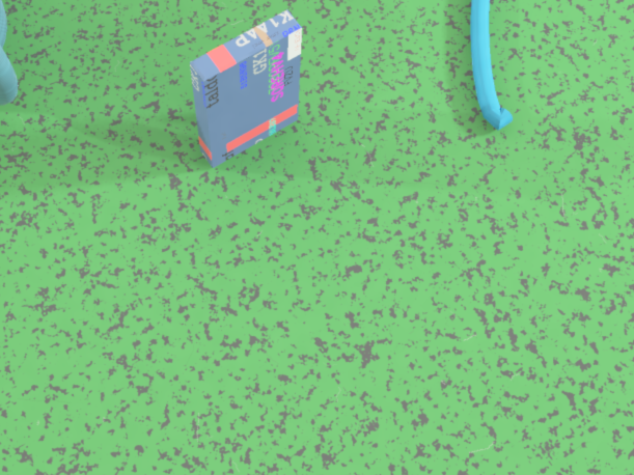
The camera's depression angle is 66°.
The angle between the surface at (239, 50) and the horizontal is 0°.
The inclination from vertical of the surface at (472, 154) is 90°.
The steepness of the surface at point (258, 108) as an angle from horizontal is 90°.
